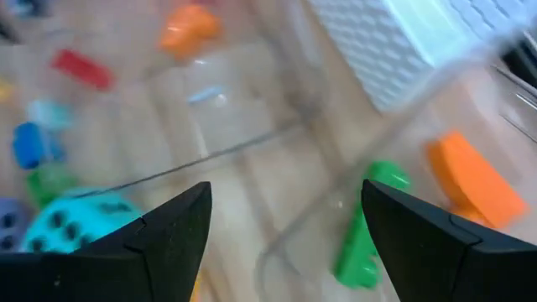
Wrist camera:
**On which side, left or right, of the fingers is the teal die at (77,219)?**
left

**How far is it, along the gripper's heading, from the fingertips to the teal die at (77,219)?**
117mm

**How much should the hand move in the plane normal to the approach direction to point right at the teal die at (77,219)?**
left by 187mm, down by 93mm

